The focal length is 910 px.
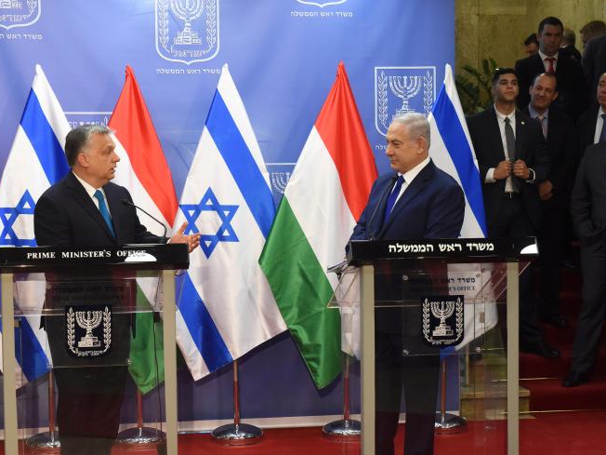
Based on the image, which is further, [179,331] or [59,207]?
[179,331]

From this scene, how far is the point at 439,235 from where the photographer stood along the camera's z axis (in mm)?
3787

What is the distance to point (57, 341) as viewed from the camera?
120 inches

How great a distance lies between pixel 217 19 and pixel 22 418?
2863 millimetres

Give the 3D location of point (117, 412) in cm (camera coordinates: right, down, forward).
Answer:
(-63, 63, 307)

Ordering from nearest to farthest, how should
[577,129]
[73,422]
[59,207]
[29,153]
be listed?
[73,422], [59,207], [29,153], [577,129]

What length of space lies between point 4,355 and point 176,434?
65 centimetres

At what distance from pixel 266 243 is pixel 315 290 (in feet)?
1.25

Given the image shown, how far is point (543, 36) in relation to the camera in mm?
6824

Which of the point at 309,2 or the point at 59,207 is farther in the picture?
the point at 309,2

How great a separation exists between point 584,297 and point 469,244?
2.82 metres

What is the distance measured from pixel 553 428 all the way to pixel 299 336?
61.2 inches

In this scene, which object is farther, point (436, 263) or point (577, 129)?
point (577, 129)

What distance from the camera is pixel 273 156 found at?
208 inches

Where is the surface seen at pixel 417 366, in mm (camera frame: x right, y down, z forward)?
(402, 485, 3221)

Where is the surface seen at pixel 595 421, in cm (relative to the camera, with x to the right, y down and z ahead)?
(172, 114, 547)

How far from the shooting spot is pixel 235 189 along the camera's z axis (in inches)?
196

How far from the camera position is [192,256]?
196 inches

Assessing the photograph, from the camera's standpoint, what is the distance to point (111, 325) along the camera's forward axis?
10.1ft

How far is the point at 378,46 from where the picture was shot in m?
5.38

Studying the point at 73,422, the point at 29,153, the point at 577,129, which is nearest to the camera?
the point at 73,422

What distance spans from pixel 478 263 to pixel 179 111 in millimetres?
2464

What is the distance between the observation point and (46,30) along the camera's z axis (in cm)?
503
